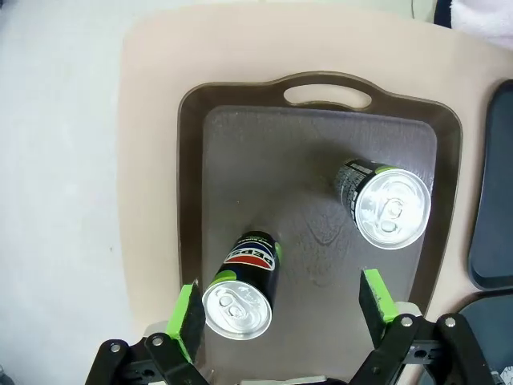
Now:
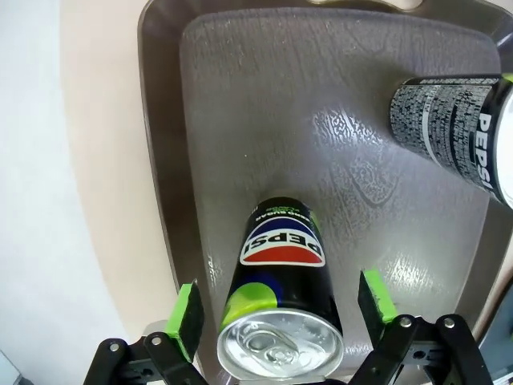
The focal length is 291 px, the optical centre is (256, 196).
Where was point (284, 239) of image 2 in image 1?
[250, 253]
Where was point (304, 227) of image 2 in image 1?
[265, 249]
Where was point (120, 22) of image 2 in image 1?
[165, 98]
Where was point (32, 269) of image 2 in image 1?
[65, 261]
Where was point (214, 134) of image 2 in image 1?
[220, 185]
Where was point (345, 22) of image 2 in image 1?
[312, 119]
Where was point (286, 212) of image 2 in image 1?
[257, 239]
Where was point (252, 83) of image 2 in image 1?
[247, 155]
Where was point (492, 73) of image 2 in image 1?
[426, 153]
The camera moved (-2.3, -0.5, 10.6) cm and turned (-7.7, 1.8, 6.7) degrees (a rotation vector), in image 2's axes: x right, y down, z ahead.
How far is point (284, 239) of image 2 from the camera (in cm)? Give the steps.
In image 1: (250, 253)
Lens distortion: small
Corrected for the turn = (250, 253) rotated by (7.7, -1.8, -6.7) degrees = (245, 214)
Parallax in x = 245 - 284 = -39 px
Pixels from centre = 245 - 256 = -11 px
Depth = (focal length * move right - pixels from centre * move ahead) / parallax = (291 * (-2.3) - (-11) * 10.6) / (-39) = (-669.3 - (-116.6)) / (-39) = -552.7 / (-39) = 14.2 cm
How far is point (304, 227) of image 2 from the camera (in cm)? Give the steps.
In image 1: (265, 249)
Lens distortion: small
Corrected for the turn = (265, 249) rotated by (7.7, -1.8, -6.7) degrees = (260, 209)
Parallax in x = 260 - 304 = -44 px
Pixels from centre = 260 - 256 = 4 px
Depth = (focal length * move right - pixels from centre * move ahead) / parallax = (291 * (-2.3) - 4 * 10.6) / (-44) = (-669.3 - 42.4) / (-44) = -711.7 / (-44) = 16.2 cm
